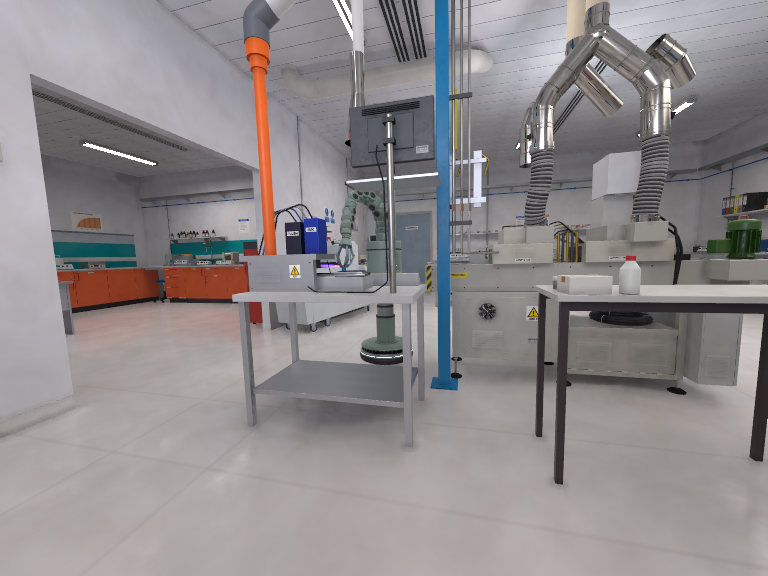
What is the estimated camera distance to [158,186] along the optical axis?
8.062 meters

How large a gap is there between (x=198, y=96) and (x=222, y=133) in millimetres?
390

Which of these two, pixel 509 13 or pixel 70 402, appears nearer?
pixel 70 402

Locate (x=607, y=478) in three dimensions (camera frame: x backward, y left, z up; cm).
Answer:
(-133.4, -97.9, -83.4)

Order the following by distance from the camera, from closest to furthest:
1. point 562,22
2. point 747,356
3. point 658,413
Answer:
point 658,413
point 747,356
point 562,22

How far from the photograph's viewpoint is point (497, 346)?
7.770ft

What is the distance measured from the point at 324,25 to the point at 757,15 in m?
4.350

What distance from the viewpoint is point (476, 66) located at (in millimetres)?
3353

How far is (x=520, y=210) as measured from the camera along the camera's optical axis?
7.608 meters

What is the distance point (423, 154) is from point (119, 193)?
9.462 m

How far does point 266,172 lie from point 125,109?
1.697 metres

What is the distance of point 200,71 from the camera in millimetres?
3141

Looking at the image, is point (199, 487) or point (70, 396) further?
point (70, 396)

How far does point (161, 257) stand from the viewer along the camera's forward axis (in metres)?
8.289

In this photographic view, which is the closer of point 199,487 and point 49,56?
point 199,487

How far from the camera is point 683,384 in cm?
223.4

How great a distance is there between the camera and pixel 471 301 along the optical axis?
2.381 metres

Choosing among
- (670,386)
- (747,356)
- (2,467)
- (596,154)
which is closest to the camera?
(2,467)

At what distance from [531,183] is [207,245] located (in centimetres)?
739.3

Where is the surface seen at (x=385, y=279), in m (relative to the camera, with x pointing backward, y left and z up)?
(-2.000, -0.010, 0.056)

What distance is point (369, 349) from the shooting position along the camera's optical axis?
245.2 cm

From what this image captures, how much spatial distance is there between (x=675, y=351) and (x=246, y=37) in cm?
334.1

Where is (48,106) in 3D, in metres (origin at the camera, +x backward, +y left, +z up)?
(-4.438, 4.889, 2.645)
